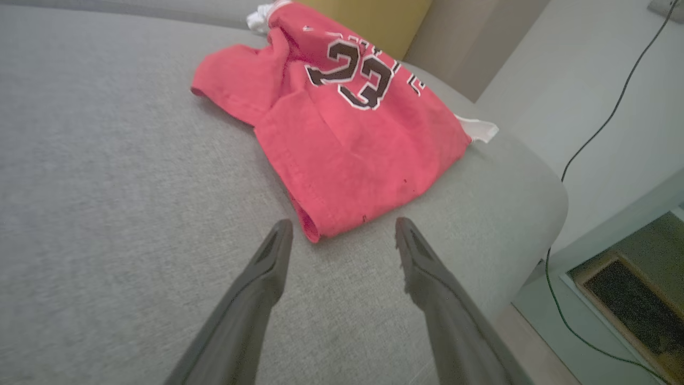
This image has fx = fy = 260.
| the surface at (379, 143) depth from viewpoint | 247 millimetres. |
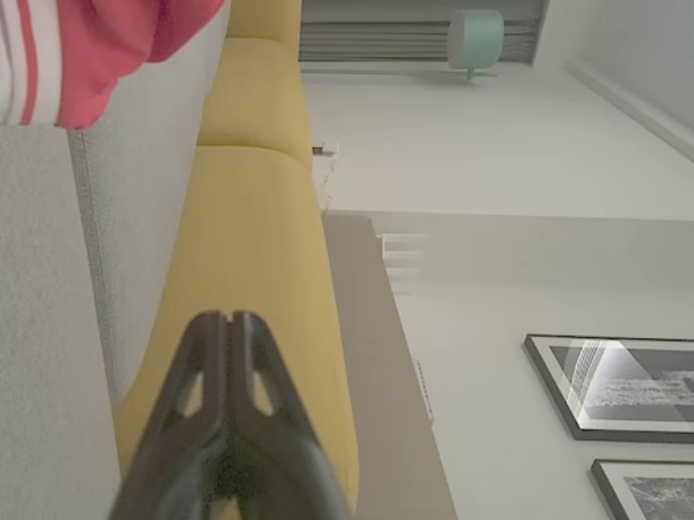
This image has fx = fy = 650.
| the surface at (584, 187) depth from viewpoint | 2573 millimetres. |
